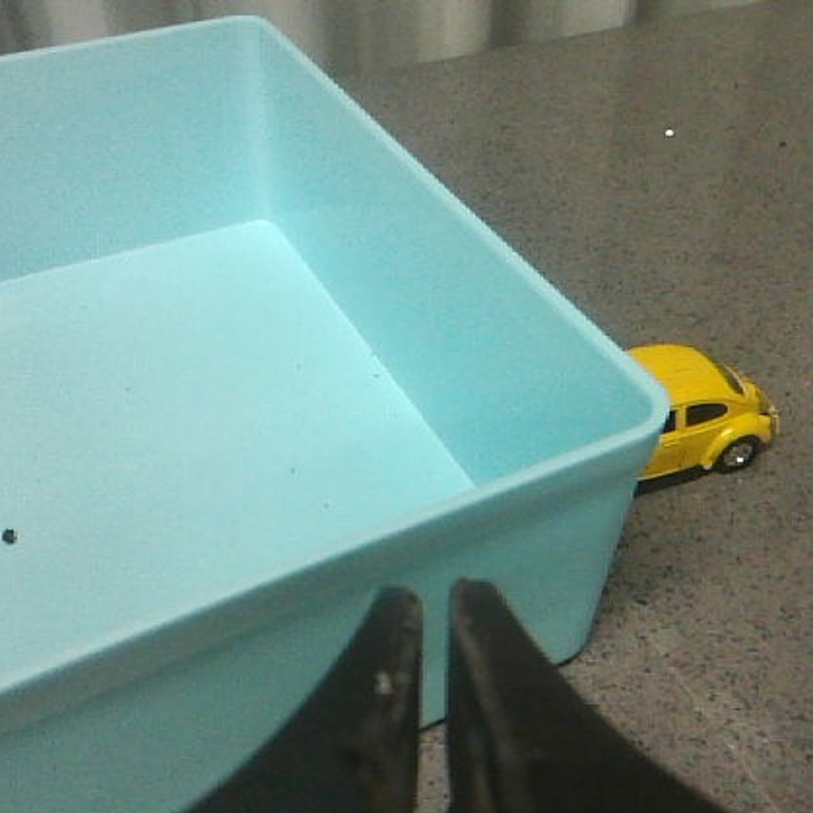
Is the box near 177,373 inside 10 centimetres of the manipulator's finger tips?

No

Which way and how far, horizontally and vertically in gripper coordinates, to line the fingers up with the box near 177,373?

10.2 centimetres to the left, 4.8 centimetres down

